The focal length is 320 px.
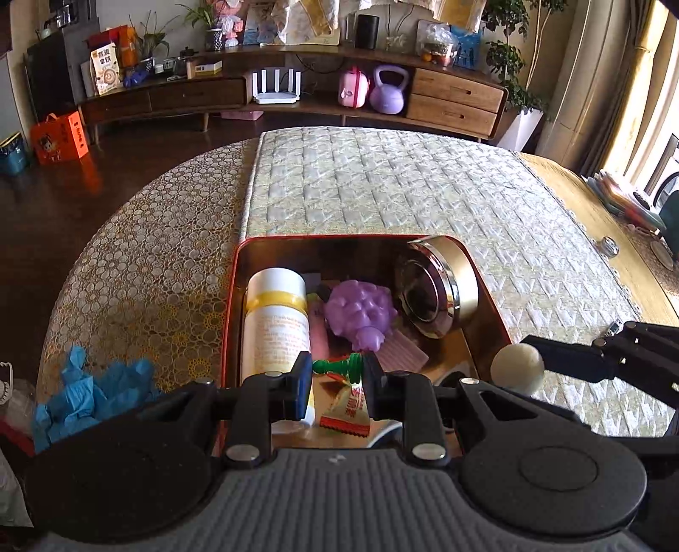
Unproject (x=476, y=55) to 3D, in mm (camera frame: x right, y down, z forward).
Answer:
(825, -1334, 1374)

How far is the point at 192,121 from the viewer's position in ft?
5.236

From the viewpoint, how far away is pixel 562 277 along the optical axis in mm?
327

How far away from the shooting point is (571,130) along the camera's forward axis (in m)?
1.291

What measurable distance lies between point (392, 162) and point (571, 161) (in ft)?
5.640

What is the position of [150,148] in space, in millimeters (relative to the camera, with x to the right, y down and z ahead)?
(-1026, -740, 1423)

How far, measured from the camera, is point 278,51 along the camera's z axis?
1.273 meters

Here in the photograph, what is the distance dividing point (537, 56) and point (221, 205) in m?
1.900

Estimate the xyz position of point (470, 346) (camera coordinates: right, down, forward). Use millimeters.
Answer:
(112, 52, 243)

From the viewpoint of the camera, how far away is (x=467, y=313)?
0.205 m

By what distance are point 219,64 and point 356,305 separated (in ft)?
5.700

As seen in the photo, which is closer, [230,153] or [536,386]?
[536,386]

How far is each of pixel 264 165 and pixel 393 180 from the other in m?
0.179

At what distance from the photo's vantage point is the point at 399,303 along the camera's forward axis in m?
0.270

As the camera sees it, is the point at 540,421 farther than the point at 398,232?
No

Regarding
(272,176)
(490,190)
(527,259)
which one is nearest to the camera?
(527,259)

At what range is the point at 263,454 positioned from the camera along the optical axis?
5.9 cm

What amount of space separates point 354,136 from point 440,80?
122.0 centimetres

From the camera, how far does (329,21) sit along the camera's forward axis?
4.020 feet

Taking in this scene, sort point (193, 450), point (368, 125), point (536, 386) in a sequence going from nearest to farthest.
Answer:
point (193, 450) → point (536, 386) → point (368, 125)

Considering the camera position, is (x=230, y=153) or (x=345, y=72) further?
(x=345, y=72)

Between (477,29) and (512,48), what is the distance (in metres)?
0.268

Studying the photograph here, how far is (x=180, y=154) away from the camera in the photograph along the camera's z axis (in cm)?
137.8
